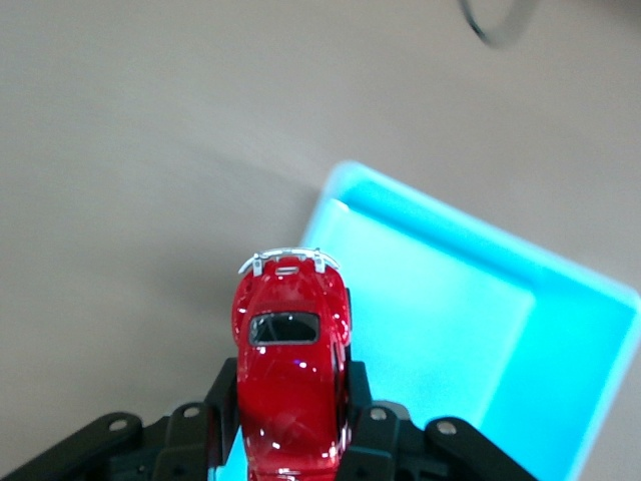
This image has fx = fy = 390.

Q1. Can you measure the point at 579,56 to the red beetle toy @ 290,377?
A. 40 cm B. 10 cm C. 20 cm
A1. A

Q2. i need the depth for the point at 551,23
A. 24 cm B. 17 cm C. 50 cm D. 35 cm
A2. D

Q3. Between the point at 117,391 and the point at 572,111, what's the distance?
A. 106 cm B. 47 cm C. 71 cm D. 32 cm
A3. B

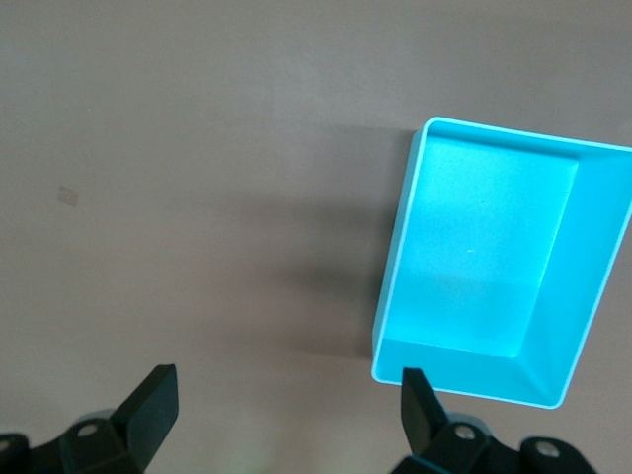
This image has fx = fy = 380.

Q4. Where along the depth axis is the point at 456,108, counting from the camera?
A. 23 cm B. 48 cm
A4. B

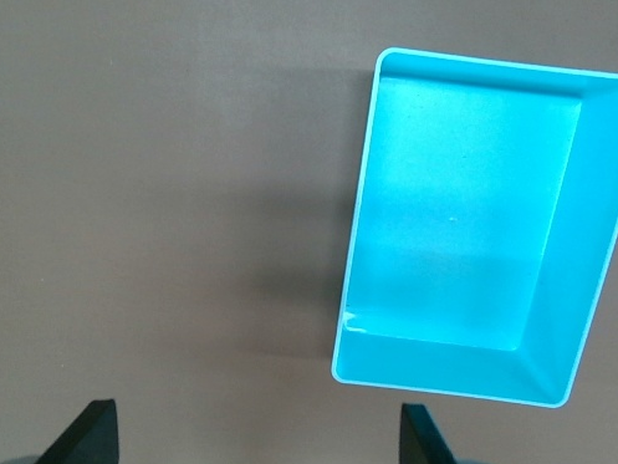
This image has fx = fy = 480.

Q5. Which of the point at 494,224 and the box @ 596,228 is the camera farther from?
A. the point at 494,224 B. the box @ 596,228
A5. A

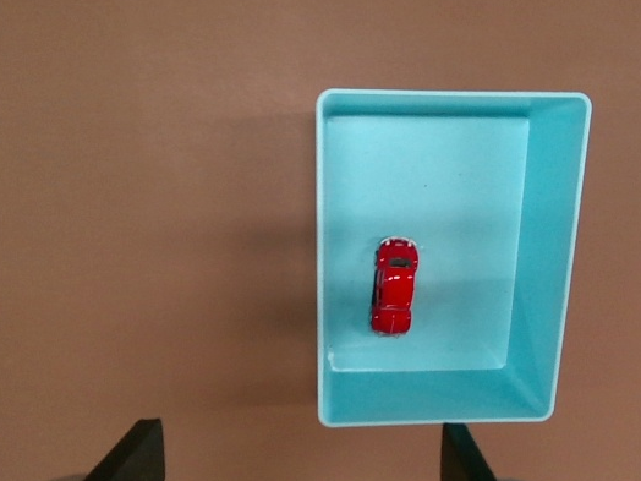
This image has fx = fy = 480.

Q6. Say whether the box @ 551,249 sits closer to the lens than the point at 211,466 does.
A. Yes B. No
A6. A

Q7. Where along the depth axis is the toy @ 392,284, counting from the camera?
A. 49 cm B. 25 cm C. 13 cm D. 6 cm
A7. A

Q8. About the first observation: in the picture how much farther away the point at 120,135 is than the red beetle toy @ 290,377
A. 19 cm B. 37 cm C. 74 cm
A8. A

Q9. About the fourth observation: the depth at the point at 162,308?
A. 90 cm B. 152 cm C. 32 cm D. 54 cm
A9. D

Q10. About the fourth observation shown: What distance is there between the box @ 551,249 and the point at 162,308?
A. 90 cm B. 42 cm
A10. B

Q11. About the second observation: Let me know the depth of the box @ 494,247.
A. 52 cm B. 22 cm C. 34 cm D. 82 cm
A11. A

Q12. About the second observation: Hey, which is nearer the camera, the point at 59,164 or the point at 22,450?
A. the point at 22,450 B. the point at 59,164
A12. A

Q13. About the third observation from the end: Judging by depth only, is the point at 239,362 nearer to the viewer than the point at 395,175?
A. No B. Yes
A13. A

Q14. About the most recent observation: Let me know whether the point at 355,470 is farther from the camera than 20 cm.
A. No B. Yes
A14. B

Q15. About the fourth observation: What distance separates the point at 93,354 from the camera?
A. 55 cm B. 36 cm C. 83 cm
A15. A

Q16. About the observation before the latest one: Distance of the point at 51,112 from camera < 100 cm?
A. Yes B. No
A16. A

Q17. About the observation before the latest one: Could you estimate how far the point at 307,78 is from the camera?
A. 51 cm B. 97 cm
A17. A

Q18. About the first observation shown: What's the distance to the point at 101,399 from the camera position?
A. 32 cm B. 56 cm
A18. A

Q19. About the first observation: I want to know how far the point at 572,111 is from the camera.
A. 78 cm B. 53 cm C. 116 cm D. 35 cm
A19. D

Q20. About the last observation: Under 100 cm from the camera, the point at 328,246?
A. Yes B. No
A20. A

